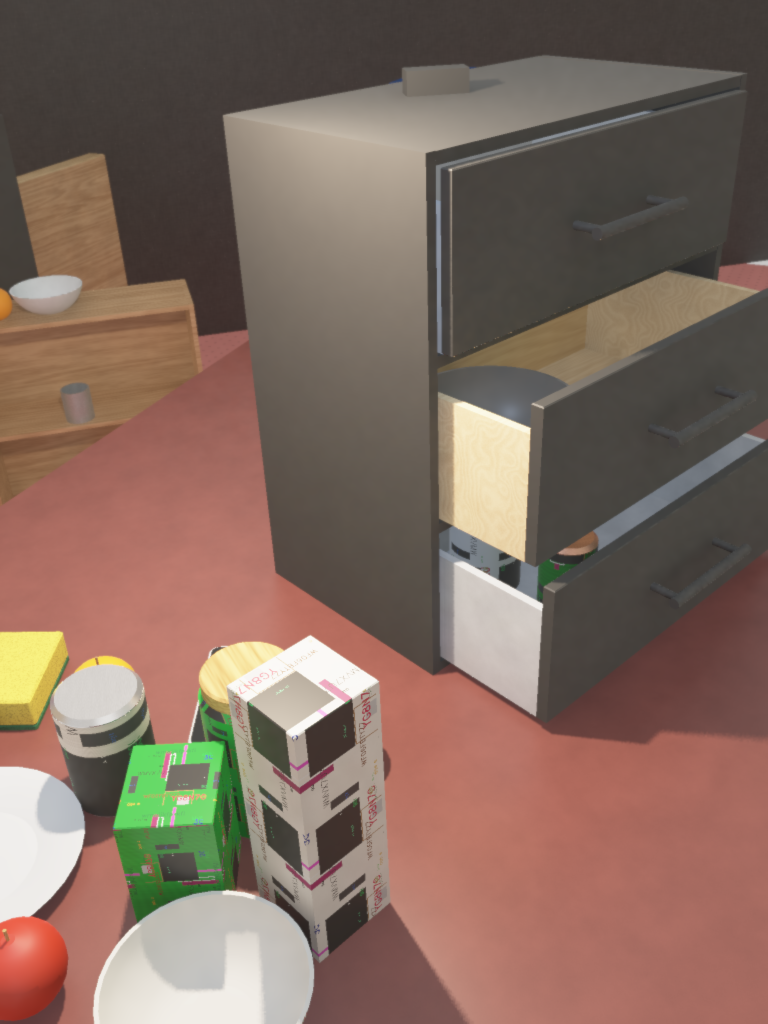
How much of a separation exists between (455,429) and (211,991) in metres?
0.46

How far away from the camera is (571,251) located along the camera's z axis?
85.5 cm

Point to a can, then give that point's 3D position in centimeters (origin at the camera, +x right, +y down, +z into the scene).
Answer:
(100, 732), at (-22.3, 17.3, 77.9)

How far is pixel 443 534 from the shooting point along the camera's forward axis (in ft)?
3.65

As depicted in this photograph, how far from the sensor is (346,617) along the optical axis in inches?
41.34

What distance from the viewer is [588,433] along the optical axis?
31.55 inches

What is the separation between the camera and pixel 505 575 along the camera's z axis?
1030 millimetres

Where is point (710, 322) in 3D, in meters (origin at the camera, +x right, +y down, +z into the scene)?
(0.289, -0.168, 0.878)

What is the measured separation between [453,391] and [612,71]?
0.36m

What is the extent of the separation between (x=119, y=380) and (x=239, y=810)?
6.050 feet

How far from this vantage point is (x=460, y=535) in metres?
1.01

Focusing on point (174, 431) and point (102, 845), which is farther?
point (174, 431)

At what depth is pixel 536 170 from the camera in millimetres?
785

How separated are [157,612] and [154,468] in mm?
332

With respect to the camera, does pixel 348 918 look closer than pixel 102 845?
Yes

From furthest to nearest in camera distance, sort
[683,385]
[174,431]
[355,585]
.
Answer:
[174,431], [355,585], [683,385]

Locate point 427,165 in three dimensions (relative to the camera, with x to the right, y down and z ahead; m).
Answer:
(0.031, -0.251, 0.719)

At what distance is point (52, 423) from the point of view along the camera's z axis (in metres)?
2.31
